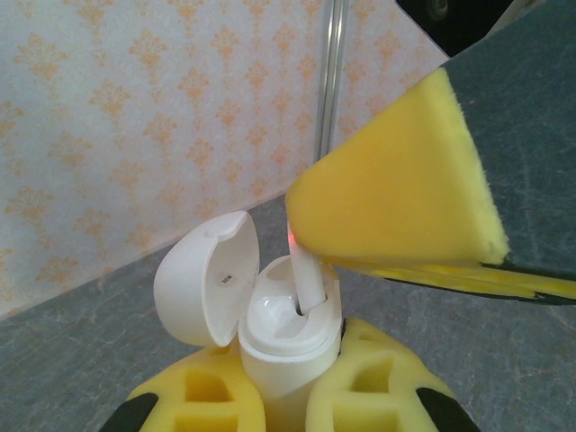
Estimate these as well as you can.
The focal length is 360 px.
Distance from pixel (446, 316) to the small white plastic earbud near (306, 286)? about 567 millimetres
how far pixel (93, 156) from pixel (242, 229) about 535 millimetres
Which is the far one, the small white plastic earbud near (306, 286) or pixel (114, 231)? pixel (114, 231)
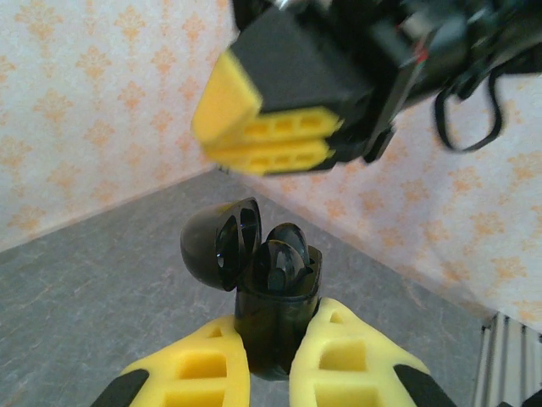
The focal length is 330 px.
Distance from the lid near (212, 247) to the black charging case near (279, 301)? about 20 millimetres
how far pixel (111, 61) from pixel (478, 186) about 689 millimetres
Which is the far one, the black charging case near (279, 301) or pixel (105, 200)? pixel (105, 200)
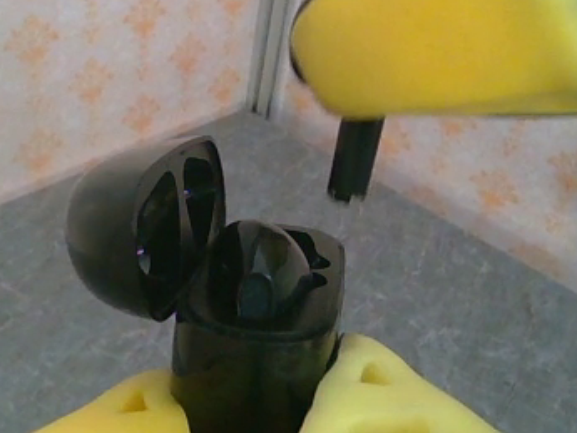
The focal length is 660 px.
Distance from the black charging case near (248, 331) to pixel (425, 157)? about 763 millimetres
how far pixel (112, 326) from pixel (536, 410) about 354 millimetres
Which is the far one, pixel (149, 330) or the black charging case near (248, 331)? pixel (149, 330)
